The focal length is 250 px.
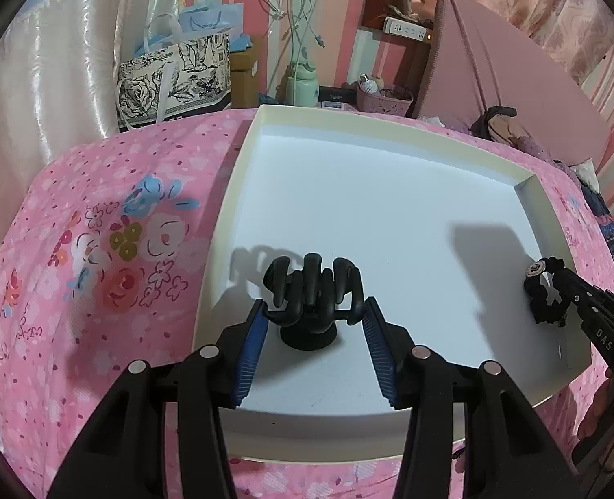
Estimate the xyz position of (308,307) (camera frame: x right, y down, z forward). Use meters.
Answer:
(0.001, 0.024, 0.103)

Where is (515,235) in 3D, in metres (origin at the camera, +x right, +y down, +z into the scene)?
(0.215, -0.013, 0.193)

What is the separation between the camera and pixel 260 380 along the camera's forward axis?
122mm

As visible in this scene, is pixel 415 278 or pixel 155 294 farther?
pixel 415 278

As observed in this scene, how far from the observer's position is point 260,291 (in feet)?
0.479

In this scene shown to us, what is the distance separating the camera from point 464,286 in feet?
0.525

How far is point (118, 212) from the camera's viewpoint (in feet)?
0.451

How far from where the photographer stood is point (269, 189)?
0.599 ft

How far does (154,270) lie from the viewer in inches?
5.59

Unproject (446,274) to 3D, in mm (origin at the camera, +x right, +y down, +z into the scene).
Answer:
(102, 19, 163)

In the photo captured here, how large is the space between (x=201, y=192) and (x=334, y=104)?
0.785 m

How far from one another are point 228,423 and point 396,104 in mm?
933

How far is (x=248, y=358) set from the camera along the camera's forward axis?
8.1cm

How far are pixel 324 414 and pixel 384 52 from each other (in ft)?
3.226

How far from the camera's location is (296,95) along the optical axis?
71.6 centimetres

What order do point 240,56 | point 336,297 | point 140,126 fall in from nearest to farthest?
point 336,297 → point 140,126 → point 240,56

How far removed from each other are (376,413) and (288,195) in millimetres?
157

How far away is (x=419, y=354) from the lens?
0.072 metres

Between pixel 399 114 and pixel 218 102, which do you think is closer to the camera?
pixel 218 102

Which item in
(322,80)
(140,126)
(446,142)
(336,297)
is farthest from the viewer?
(322,80)

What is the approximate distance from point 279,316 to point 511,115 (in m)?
1.163

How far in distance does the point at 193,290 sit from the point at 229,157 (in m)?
0.115

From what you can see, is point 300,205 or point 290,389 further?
point 300,205
